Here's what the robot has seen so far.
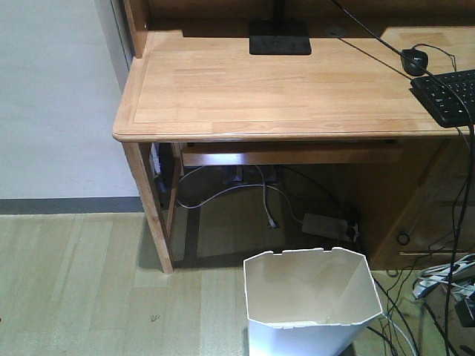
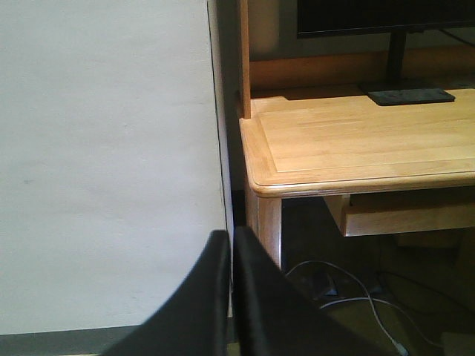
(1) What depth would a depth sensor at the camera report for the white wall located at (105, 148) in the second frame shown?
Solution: 82.2 cm.
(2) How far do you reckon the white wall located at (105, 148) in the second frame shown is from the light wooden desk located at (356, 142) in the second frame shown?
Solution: 53.0 cm.
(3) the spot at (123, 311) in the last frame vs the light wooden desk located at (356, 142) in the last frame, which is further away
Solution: The spot at (123, 311) in the last frame.
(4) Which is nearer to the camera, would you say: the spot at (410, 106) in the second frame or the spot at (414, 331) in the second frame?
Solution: The spot at (410, 106) in the second frame.
